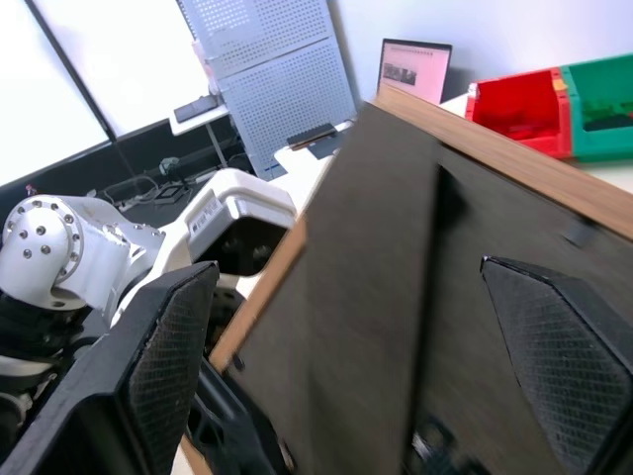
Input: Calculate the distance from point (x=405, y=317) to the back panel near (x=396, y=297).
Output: 0.7 cm
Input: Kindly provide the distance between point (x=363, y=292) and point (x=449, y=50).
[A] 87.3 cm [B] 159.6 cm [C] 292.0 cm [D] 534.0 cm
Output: A
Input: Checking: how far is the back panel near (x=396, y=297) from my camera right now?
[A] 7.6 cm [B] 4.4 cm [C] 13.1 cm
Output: C
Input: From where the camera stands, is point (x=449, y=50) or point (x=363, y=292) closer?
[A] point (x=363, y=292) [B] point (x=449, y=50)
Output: A
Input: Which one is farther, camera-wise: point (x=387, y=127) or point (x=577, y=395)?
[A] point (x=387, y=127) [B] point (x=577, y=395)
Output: A
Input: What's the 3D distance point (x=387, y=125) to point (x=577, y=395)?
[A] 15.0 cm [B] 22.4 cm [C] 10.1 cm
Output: C
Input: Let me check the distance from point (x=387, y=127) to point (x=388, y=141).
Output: 0.5 cm
